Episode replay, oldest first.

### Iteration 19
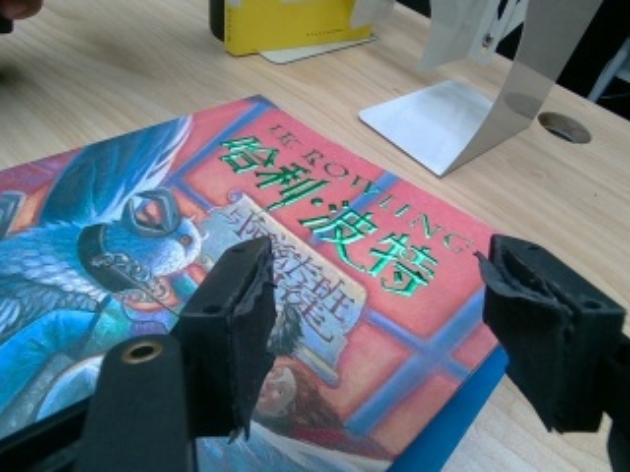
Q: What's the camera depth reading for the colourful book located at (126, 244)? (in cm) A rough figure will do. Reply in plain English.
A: Approximately 15 cm.
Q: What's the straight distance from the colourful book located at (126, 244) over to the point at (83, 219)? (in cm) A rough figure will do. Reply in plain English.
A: ~2 cm
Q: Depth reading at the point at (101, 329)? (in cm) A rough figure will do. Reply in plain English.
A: Somewhere near 13 cm.

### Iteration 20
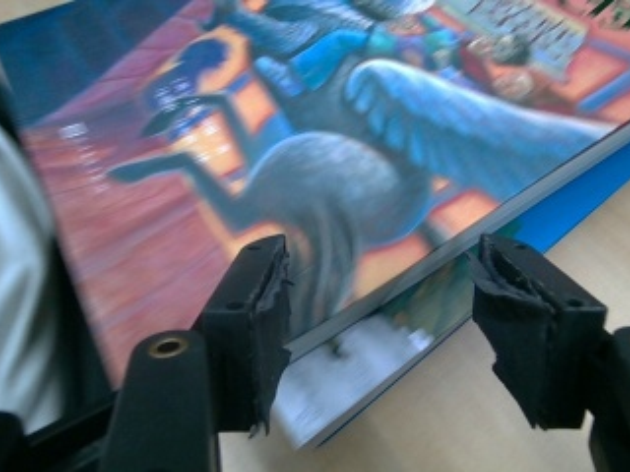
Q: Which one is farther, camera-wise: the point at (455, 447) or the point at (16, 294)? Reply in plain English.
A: That's the point at (16, 294).
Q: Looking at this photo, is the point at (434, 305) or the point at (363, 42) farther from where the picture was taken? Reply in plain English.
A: The point at (363, 42), I'd say.
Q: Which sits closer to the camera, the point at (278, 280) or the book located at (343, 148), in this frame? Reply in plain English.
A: I'd say the point at (278, 280).
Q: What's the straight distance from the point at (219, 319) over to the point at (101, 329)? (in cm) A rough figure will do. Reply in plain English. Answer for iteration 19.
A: roughly 8 cm
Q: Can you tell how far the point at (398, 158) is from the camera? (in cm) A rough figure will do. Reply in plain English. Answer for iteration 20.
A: It's roughly 13 cm from the lens.

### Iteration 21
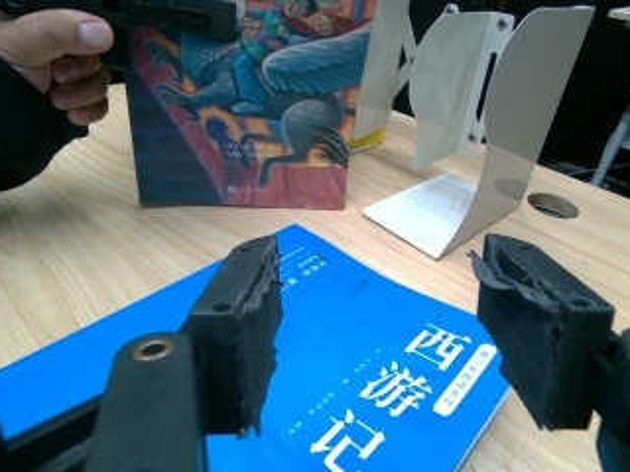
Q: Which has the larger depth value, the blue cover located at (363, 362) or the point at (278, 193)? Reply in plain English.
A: The point at (278, 193), by depth.
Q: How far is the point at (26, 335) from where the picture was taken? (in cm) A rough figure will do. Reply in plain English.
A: Depth: 25 cm.

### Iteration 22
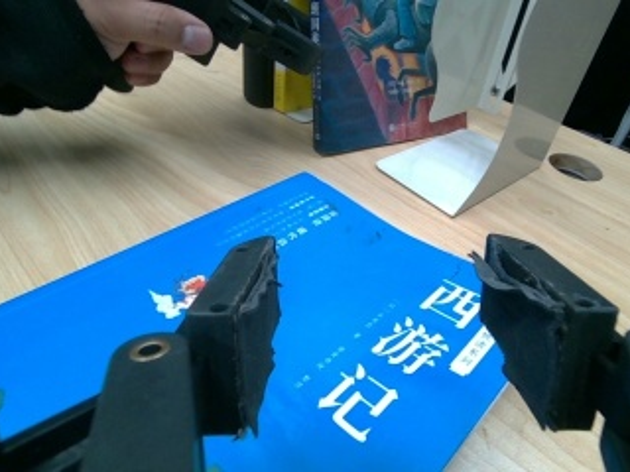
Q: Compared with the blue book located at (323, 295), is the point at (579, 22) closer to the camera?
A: No
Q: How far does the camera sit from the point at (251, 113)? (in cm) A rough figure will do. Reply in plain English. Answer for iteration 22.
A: 41 cm or so.
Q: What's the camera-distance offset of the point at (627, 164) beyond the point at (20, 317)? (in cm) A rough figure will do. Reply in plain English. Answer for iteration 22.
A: About 22 cm further away.
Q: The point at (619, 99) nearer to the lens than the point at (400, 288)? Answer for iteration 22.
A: No
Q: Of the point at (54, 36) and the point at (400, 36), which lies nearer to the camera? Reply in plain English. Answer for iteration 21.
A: The point at (54, 36) is in front.
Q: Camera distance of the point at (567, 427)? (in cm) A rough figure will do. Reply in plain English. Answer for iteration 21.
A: I'd estimate 7 cm.
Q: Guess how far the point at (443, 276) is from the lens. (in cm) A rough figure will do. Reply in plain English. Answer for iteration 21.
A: I'd estimate 31 cm.
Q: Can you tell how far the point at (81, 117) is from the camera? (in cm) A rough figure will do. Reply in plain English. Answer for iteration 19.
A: It's 27 cm away.
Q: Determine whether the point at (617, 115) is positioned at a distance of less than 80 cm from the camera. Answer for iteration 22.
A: No
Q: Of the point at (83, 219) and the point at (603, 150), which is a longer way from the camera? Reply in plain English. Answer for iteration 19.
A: I think the point at (603, 150).
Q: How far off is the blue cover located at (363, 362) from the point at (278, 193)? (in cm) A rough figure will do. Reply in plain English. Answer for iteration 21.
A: approx 20 cm
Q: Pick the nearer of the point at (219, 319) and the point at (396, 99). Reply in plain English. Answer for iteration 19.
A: The point at (219, 319) sits closer.
